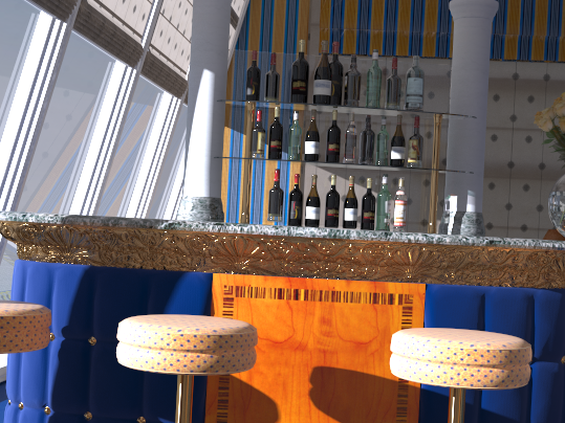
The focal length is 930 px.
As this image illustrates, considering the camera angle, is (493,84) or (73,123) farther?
(73,123)

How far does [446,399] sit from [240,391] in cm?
68

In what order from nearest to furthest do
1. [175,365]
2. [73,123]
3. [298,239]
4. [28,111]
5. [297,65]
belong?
[175,365], [298,239], [297,65], [28,111], [73,123]

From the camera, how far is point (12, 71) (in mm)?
26200

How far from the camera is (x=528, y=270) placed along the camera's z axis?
3.13 m

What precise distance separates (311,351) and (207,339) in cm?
66

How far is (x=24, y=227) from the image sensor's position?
10.1 feet

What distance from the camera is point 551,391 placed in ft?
10.4

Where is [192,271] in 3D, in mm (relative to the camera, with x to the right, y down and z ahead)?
(-294, 197, 3028)

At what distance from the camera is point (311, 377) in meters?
3.01

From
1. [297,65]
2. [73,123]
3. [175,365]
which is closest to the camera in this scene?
[175,365]

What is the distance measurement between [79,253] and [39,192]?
24911 millimetres

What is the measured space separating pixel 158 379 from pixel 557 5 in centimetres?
750

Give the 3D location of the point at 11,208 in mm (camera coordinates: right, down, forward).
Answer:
(-1542, -14, 5284)

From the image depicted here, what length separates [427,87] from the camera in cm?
444

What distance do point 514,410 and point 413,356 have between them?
0.80 metres

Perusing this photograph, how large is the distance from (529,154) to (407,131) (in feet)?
17.6

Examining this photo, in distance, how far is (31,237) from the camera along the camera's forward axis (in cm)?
310

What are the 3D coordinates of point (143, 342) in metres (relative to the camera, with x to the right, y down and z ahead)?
(-0.37, 0.35, 2.44)

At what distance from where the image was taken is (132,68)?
6.76 meters

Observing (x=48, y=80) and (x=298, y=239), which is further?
(x=48, y=80)

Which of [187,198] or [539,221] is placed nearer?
[187,198]

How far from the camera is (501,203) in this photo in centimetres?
947
